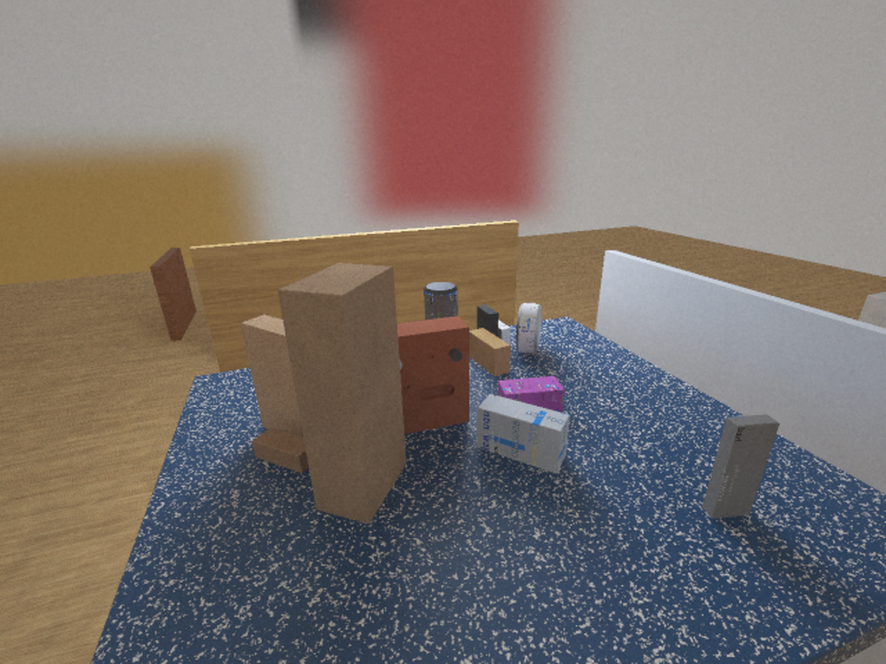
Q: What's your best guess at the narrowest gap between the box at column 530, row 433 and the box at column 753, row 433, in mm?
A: 138 mm.
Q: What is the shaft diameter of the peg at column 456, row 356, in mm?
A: 14 mm.
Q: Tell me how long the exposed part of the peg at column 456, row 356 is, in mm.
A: 10 mm.
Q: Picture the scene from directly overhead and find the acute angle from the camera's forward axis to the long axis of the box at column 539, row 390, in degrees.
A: 83 deg.
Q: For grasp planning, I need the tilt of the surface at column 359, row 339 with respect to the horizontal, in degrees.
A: 90 deg.
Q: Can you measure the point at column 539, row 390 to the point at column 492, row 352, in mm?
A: 121 mm.
